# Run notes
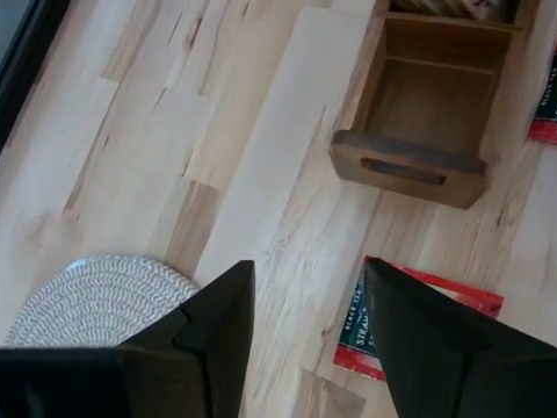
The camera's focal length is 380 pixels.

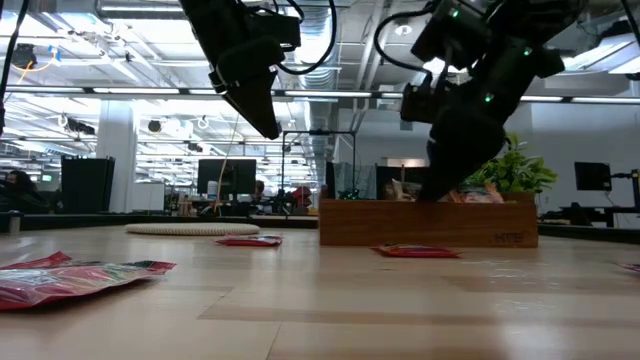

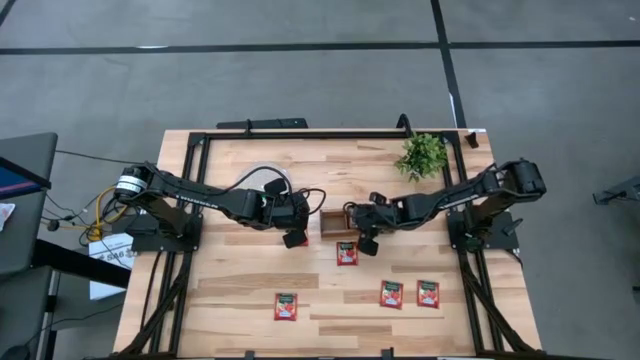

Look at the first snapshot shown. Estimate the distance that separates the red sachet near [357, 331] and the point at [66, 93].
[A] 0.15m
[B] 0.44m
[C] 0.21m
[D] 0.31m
[D]
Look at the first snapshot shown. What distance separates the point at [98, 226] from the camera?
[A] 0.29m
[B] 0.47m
[A]
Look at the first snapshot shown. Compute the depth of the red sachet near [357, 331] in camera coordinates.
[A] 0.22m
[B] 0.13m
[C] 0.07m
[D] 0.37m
[A]
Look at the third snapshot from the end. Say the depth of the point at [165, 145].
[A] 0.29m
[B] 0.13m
[A]
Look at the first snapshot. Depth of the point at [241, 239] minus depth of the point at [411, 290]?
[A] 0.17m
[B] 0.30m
[A]
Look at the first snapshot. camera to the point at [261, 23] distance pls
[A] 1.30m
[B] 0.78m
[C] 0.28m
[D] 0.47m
[C]
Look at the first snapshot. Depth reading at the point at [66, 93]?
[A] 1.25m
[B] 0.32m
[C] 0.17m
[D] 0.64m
[B]
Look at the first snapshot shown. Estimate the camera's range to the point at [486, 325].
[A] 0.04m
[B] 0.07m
[B]
